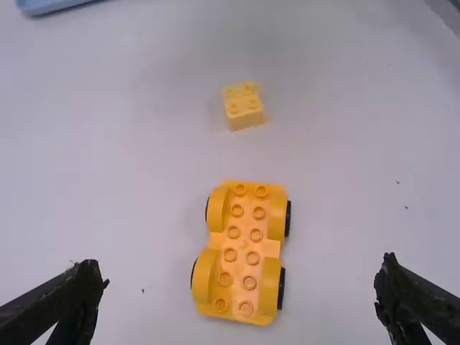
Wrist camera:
From where the picture was taken, the yellow block near (238, 273) is about nineteen centimetres away.
